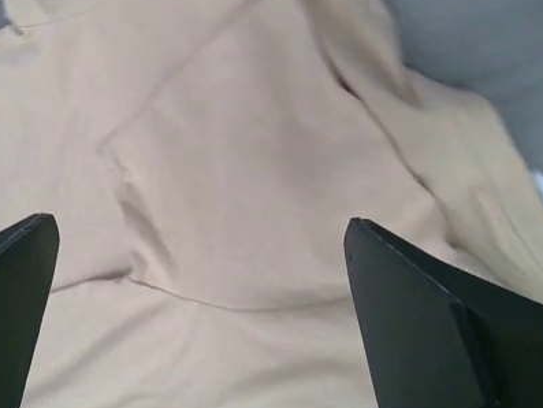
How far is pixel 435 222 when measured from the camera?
0.286 metres

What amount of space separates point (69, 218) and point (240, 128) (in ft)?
0.503

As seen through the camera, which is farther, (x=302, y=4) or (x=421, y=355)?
(x=302, y=4)

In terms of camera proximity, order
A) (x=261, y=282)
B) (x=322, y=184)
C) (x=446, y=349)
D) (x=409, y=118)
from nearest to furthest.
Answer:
(x=446, y=349) → (x=409, y=118) → (x=322, y=184) → (x=261, y=282)

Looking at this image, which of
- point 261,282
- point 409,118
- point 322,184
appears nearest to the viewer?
point 409,118

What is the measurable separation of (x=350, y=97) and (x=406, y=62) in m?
0.033

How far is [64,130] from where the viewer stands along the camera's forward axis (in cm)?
36.1

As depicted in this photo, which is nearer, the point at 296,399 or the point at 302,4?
the point at 302,4

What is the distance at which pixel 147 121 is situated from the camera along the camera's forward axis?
1.100 feet

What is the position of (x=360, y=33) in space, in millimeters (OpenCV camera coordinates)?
(44, -86, 270)

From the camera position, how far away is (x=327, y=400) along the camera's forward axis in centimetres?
33.9

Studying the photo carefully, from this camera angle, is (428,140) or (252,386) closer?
(428,140)

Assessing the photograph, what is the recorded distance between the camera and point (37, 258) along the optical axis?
129 mm

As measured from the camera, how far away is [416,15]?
0.271m

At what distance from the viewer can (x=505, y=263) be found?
28.5 cm

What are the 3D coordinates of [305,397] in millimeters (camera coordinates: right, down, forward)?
(20, 119, 344)

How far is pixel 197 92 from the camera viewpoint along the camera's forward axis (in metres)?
0.319

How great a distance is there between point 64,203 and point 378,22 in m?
0.247

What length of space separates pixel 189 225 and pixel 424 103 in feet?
0.527

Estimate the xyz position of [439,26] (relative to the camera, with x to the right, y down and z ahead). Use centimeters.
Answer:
(8.2, -8.8, 26.9)

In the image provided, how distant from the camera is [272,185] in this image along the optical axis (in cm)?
31.7

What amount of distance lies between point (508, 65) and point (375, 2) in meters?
0.069

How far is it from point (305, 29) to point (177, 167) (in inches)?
4.69
